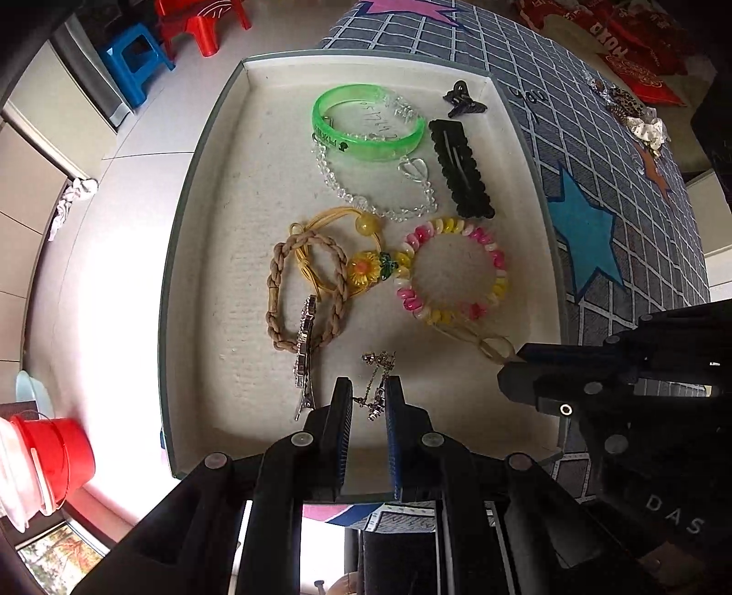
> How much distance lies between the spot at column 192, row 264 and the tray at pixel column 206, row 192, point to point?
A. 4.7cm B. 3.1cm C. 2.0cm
A. 4.7cm
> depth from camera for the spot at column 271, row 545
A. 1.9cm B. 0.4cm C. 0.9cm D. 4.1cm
D. 4.1cm
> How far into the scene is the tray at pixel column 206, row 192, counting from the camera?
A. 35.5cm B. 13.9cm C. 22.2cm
B. 13.9cm
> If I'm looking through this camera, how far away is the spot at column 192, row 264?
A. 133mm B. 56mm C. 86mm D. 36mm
A. 133mm
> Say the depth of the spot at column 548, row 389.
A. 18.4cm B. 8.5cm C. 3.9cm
B. 8.5cm
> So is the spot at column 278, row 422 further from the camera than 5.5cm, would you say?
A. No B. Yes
B. Yes
